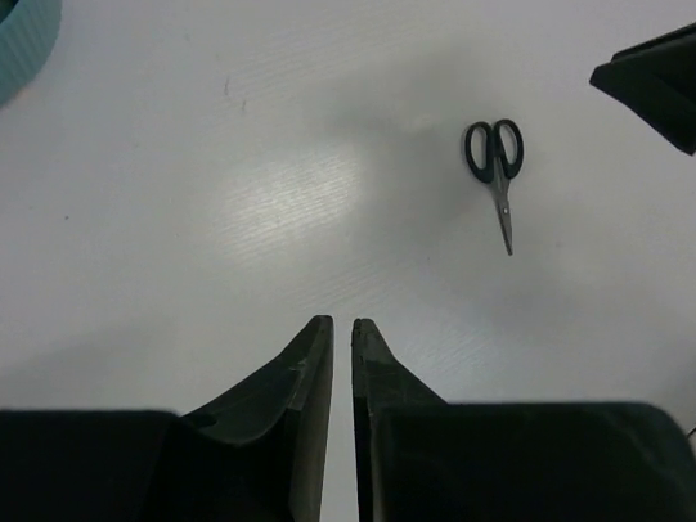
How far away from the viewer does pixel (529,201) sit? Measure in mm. approximately 439 mm
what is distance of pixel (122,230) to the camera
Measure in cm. approximately 32.2 cm
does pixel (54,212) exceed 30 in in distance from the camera no
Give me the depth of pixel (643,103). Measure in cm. approximately 29.5 cm
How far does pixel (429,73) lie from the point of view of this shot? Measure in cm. approximately 40.2 cm
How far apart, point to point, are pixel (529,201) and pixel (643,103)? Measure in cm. approximately 15.1 cm
